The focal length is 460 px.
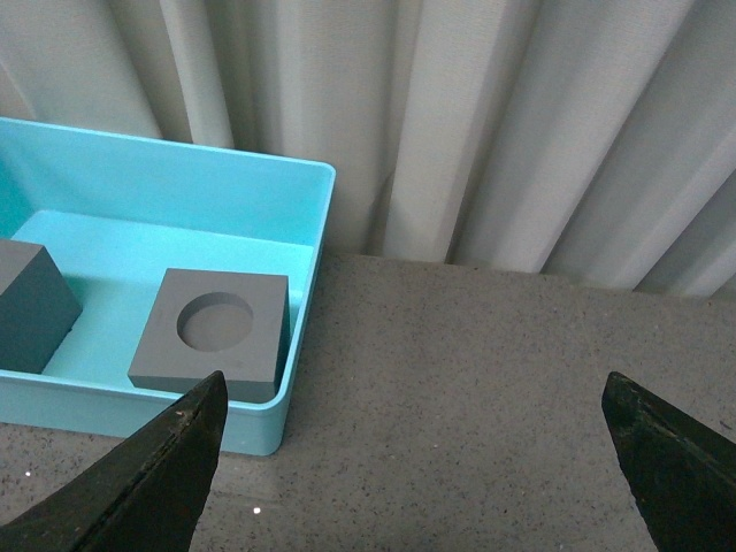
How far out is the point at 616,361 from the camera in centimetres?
42.6

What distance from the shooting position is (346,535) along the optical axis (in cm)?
30.5

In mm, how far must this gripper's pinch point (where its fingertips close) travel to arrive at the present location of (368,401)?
282

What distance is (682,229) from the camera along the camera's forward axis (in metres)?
0.441

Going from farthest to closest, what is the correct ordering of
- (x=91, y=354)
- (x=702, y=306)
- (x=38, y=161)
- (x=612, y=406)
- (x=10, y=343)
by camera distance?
1. (x=702, y=306)
2. (x=38, y=161)
3. (x=91, y=354)
4. (x=10, y=343)
5. (x=612, y=406)

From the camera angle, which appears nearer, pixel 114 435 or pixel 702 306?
pixel 114 435

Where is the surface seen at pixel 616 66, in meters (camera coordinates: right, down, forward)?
(0.181, -0.157, 0.331)

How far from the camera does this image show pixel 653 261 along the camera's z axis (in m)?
0.473

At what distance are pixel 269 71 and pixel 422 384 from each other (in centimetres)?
29.4

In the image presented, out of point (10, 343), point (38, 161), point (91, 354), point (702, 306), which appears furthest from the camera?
point (702, 306)

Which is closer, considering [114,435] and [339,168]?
[114,435]

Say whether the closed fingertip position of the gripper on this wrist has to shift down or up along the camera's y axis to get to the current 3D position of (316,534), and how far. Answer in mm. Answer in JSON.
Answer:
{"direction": "down", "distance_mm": 147}

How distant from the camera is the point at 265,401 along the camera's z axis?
30.1 cm

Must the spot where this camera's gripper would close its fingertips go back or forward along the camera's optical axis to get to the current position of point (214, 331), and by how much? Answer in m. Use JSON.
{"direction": "forward", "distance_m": 0.218}

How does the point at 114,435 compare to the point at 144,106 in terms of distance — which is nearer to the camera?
the point at 114,435

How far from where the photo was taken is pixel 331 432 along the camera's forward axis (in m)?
0.351

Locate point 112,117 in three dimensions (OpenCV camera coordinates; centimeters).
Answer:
(-22.4, -14.2, 39.5)

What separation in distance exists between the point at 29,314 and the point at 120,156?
16.4 cm

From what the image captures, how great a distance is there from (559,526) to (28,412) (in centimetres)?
37.2

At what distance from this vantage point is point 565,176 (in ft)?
1.333

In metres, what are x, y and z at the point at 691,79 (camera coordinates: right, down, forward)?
(0.260, -0.163, 0.366)

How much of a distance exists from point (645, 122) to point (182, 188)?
0.426m

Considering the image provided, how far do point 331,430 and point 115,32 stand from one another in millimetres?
347

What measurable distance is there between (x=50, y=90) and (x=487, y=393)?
443 millimetres

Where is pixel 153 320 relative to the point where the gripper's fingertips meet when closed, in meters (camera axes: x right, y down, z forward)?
(-0.153, 0.004, 0.207)

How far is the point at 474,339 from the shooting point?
16.74 inches

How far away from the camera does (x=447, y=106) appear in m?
0.357
